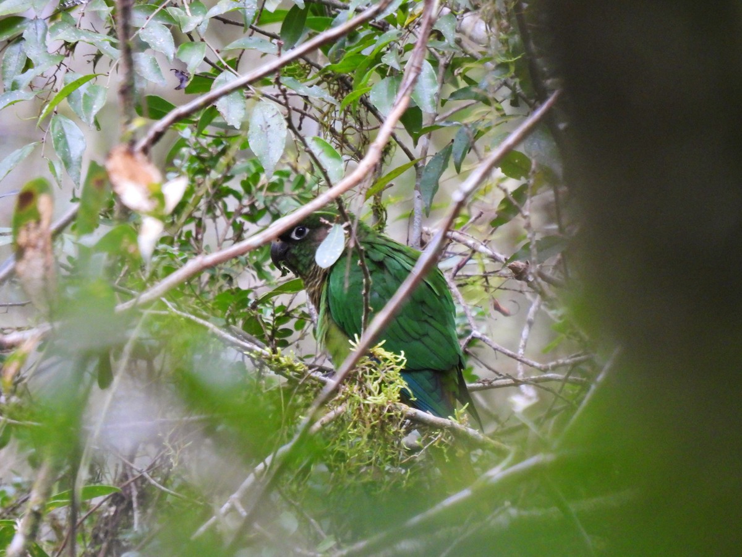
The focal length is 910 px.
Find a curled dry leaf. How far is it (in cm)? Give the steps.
Position in the image: (34, 244)
Edge pixels: (32, 181), (41, 310)
Size in the image = sqrt((41 - 32)**2 + (310 - 181)**2) = 129 px
Actual size ~ 6.1 cm
Depth = focal length * actual size / size in the image = 910 * 6.1 / 129 = 43.0 cm
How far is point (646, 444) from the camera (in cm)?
38.9
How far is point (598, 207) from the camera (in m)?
0.397
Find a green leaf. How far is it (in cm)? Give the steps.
Position in the image: (267, 135)
Edge pixels: (264, 100), (269, 179)
Size in the image = sqrt((269 - 264)**2 + (179 - 100)**2) = 79 px
Actual size ~ 5.6 cm
Depth = focal length * actual size / size in the image = 910 * 5.6 / 79 = 64.5 cm
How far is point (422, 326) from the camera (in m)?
0.844
